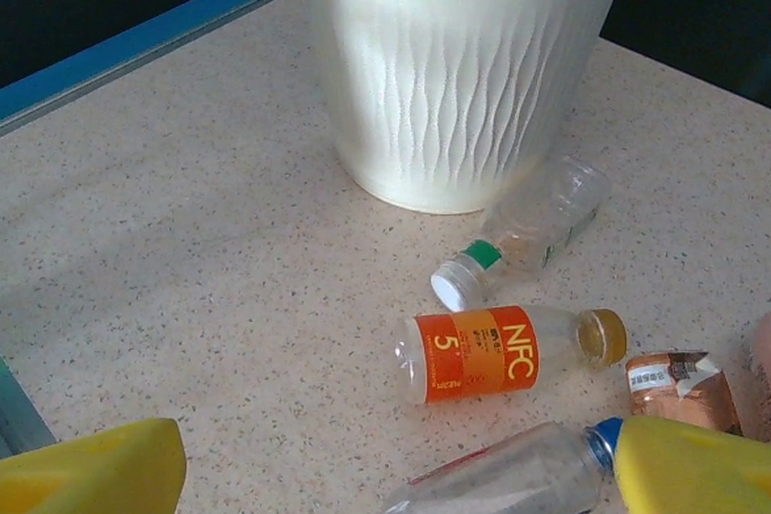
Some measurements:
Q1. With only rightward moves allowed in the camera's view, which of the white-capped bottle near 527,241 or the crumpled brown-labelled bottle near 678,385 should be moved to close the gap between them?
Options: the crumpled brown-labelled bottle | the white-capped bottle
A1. the white-capped bottle

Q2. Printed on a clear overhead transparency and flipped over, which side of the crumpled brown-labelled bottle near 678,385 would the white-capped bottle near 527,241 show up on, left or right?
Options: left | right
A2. right

